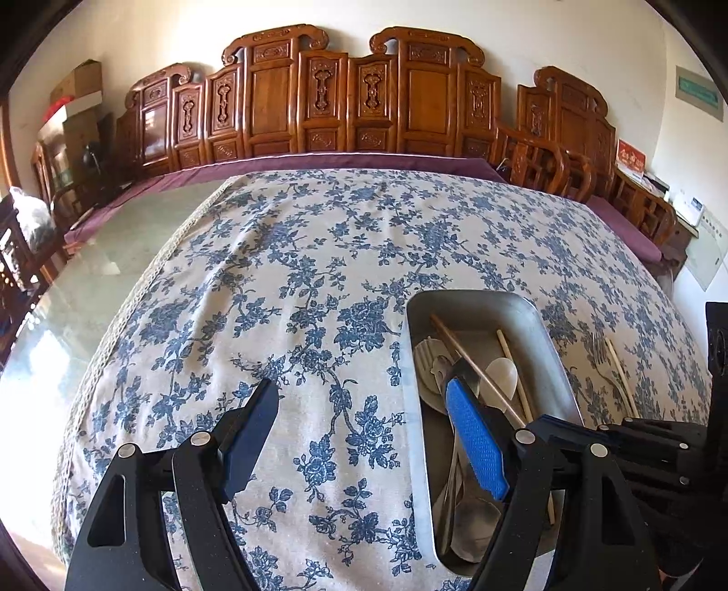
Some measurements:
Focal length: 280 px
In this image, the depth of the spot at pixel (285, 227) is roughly 15.5 in.
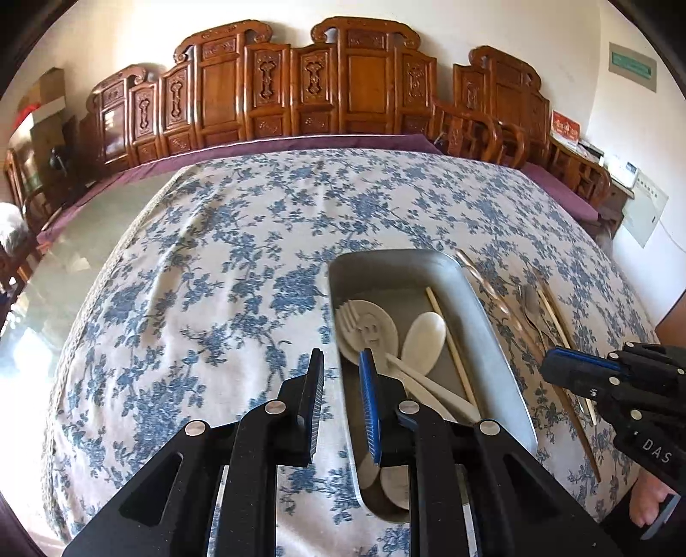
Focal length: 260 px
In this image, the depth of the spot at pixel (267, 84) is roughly 35.8 in.
